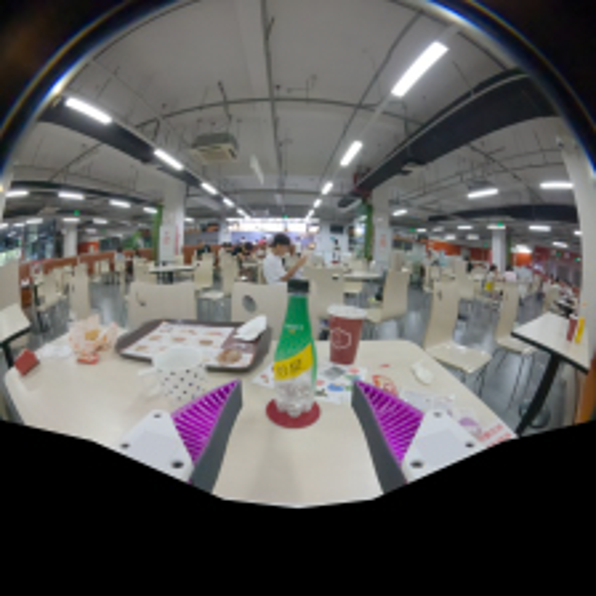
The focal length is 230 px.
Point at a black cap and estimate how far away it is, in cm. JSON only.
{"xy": [294, 286], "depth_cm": 30.6}
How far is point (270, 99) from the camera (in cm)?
277.6
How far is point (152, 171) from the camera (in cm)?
476.2
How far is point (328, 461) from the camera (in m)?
0.243
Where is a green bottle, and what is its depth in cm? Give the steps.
Position in the image: (294, 368)
Edge pixels: (278, 348), (315, 348)
Size in pixels = 315 - 278 = 37 px
Actual size ≈ 5.2 cm
Depth = focal length * actual size / size in pixels = 230 * 5.2 / 37 = 32.3 cm
